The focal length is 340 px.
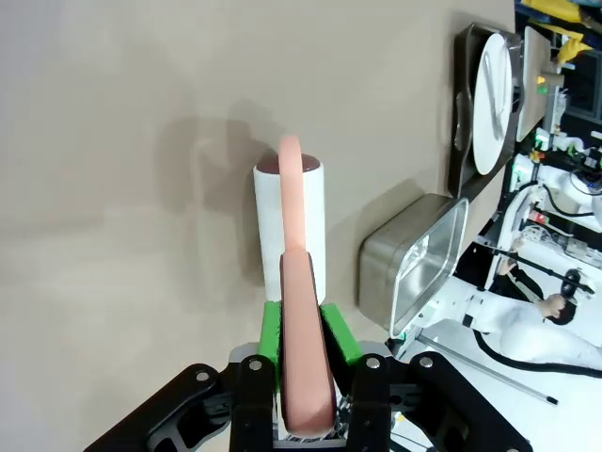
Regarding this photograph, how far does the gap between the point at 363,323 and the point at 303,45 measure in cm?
34.0

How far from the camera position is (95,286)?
169 millimetres

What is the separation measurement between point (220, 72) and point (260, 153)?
6.3 cm

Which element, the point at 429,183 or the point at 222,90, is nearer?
the point at 222,90

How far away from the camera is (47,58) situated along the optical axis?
113mm

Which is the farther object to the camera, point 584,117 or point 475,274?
point 584,117

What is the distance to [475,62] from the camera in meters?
0.430

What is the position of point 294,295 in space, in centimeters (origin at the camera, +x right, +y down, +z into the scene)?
(-0.2, 2.8, 14.5)

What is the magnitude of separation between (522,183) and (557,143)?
2.633 feet

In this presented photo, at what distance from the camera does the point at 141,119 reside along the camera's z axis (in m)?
0.160

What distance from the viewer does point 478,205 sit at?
667mm

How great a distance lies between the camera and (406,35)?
30.0 cm

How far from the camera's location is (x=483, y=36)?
426 mm

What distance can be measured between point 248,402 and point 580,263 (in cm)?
469.7

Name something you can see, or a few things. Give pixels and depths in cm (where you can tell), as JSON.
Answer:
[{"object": "tan table", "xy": [114, 141], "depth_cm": 15.4}, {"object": "small steel pan", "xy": [414, 265]}, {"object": "white plate", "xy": [491, 89], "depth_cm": 48.9}, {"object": "lint roller", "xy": [290, 221], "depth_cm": 17.5}]

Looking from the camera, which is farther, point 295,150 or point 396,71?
point 396,71

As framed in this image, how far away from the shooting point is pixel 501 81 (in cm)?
51.9

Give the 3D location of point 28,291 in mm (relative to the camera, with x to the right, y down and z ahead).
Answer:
(-144, 32, 138)
